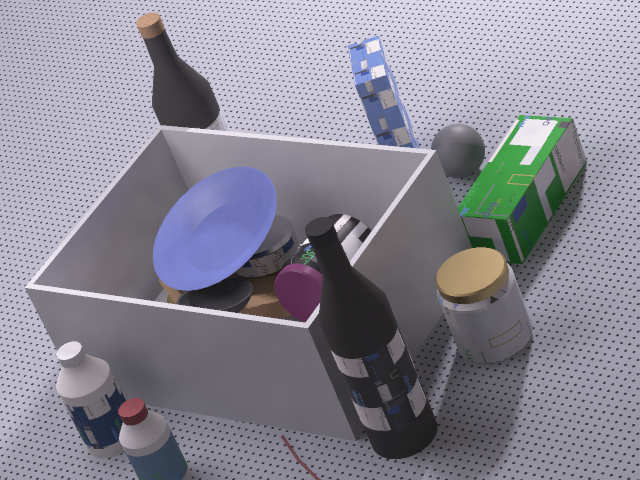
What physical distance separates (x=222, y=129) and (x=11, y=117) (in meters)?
0.54

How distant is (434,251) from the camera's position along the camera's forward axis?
2.83 metres

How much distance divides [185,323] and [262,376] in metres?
0.10

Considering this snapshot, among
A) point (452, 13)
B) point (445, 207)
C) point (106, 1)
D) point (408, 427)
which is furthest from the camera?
point (106, 1)

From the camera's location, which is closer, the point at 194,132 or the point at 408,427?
the point at 408,427

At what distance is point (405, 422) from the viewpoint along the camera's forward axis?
2.66 m

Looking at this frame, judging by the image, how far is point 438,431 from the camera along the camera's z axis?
2.71 m

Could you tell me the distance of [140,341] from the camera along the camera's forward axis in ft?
9.24

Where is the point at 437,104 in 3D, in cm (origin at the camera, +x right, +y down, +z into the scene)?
(15.1, -17.4, 318.9)

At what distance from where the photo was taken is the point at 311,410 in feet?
8.98

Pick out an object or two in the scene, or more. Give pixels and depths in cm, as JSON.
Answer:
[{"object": "box", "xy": [523, 185], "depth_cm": 288.1}, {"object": "jar", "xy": [483, 305], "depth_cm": 270.7}]

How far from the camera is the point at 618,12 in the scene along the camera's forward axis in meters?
3.22

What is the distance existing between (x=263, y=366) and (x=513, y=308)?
282mm

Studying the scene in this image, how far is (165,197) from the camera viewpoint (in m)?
3.05

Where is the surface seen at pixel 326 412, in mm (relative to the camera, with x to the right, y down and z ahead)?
(7, 189, 2727)

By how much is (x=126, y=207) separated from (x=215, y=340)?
1.030 feet

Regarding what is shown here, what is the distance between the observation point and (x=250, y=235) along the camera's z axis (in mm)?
2876

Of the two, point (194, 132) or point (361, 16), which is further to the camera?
point (361, 16)
